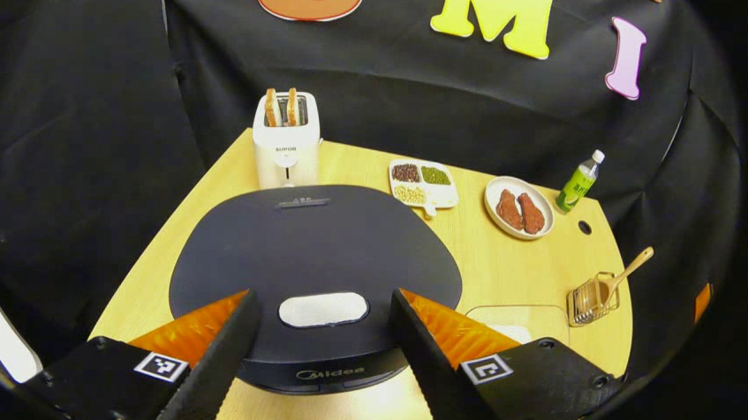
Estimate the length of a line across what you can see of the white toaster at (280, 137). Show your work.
Real size ≈ 11.0 cm
Opposite edges: (253, 140), (320, 135)
Size in pixels = √((320 − 253)² + (140 − 135)²) = 67 px
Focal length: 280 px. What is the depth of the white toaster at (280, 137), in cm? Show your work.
Distance = focal length × real size ÷ size in pixels = 280 × 11.0 ÷ 67 = 46.0 cm
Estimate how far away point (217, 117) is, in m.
0.80
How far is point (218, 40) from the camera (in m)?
0.62
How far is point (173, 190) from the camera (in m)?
0.81
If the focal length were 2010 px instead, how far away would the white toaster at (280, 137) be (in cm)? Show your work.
Distance = focal length × real size ÷ size in pixels = 2010 × 11.0 ÷ 67 = 330.0 cm
